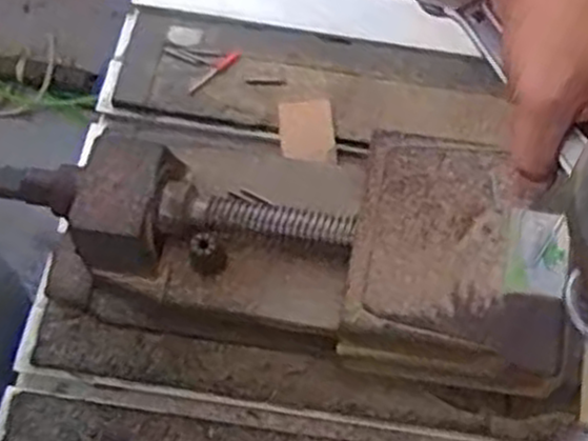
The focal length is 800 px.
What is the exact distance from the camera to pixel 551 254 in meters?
0.442

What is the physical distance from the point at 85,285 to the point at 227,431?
0.134 m

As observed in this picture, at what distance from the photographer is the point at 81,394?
0.543 m

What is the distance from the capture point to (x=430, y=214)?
0.456m

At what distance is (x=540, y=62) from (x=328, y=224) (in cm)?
17.2

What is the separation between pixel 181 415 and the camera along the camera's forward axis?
531mm

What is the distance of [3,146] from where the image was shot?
1.561 metres

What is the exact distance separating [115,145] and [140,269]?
7.5 cm

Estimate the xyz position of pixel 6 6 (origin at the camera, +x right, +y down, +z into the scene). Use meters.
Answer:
(-0.550, -0.410, 1.661)

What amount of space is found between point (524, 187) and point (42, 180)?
283 mm

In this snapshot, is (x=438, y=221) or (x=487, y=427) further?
(x=487, y=427)

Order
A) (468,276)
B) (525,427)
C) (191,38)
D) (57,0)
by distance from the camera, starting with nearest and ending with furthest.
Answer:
1. (468,276)
2. (525,427)
3. (191,38)
4. (57,0)

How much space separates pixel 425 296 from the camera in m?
0.437

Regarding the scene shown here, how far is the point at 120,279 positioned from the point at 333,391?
0.152 m

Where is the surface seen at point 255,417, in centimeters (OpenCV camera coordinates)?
(-2.6, 13.2, 53.6)

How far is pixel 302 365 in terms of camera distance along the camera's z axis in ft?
1.729

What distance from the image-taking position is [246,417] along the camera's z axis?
53.4 centimetres

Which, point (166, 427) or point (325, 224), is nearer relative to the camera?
point (325, 224)

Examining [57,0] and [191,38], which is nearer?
[191,38]

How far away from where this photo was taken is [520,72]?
1.124 feet

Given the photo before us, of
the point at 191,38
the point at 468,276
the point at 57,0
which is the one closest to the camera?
the point at 468,276

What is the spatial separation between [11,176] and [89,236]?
0.182 ft

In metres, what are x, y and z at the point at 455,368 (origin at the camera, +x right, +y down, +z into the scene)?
(0.092, 0.084, 0.445)
